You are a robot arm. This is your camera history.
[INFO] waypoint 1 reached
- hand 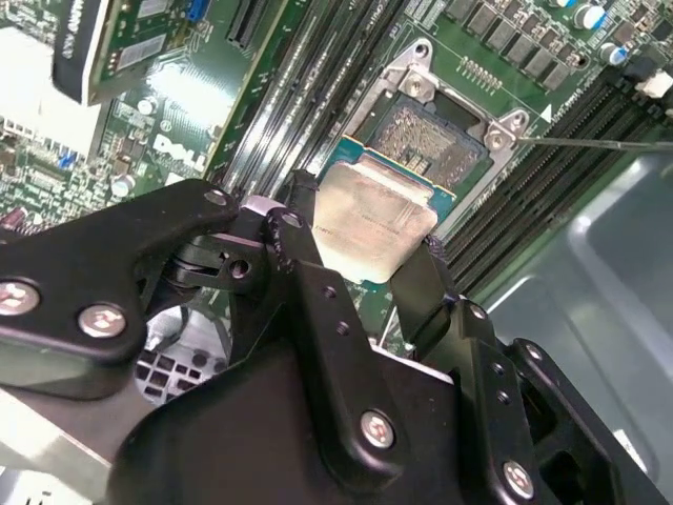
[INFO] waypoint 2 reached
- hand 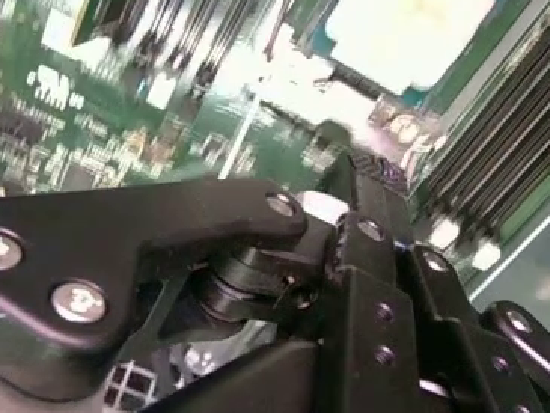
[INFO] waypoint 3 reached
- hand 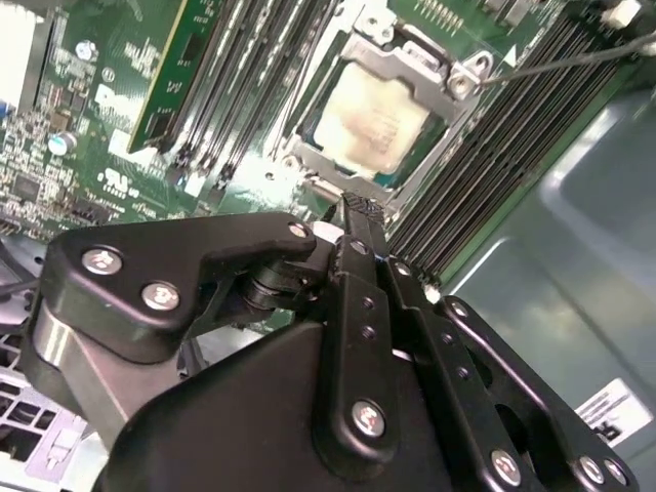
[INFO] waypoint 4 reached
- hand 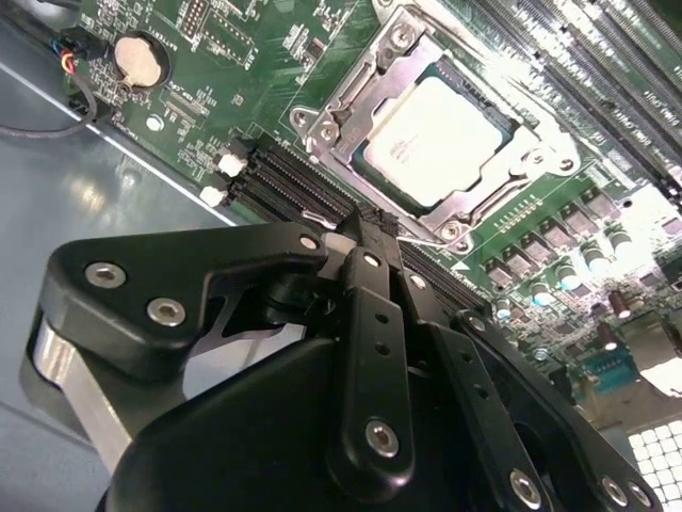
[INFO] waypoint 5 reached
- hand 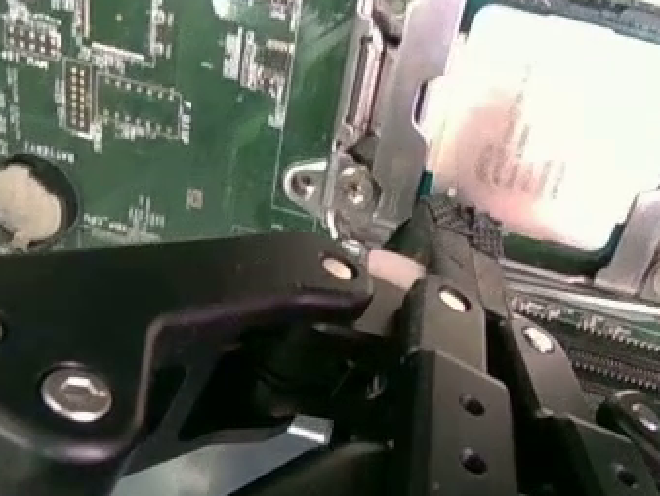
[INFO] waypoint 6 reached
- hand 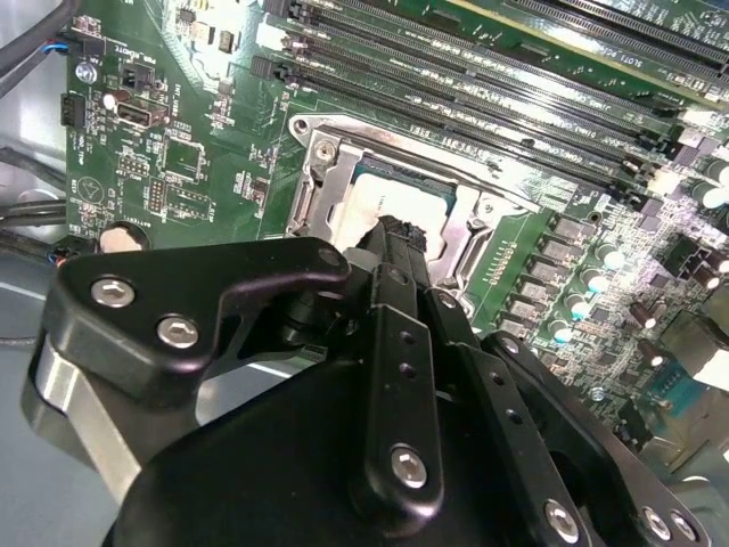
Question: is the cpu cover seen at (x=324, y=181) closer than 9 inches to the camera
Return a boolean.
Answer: True

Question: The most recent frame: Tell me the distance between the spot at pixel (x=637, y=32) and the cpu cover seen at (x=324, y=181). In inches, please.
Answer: 4.7 inches.

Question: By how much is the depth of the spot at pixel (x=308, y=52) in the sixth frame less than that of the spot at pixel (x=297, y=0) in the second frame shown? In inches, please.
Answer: 1.2 inches.

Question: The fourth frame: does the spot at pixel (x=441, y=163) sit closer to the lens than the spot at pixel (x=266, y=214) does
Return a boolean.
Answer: True

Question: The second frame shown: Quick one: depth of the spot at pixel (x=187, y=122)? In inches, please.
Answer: 8.9 inches.

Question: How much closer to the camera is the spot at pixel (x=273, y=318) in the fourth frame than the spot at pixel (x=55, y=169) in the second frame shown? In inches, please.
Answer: 5.3 inches.

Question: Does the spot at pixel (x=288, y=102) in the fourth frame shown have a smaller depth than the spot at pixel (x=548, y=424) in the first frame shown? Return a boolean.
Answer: False

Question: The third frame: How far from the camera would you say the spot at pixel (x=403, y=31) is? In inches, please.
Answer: 6.6 inches.

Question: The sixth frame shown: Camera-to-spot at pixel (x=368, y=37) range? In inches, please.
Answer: 6.3 inches.

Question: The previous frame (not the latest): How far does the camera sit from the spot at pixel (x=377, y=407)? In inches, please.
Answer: 4.1 inches.

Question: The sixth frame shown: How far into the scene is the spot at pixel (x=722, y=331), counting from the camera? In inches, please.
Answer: 7.3 inches.

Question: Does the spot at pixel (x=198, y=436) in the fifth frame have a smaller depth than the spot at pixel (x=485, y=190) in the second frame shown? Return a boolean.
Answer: True

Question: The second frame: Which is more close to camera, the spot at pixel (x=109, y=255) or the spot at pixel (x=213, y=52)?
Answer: The spot at pixel (x=109, y=255).

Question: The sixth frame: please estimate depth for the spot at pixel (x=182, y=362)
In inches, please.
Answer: 2.6 inches.

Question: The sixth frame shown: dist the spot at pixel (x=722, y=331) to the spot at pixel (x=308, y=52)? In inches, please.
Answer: 7.9 inches.

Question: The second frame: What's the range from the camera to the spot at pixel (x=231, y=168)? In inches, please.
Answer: 9.2 inches.

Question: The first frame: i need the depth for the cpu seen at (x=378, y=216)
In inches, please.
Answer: 5.6 inches.

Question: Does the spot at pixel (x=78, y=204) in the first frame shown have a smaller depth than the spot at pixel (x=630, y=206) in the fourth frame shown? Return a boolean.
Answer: False

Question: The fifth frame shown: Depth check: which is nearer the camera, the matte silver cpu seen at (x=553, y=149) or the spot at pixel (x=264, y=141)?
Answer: The matte silver cpu seen at (x=553, y=149).

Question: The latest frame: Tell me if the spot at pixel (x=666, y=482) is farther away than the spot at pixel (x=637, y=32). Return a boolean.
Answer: True

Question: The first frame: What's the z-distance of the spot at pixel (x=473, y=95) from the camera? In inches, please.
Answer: 7.3 inches.

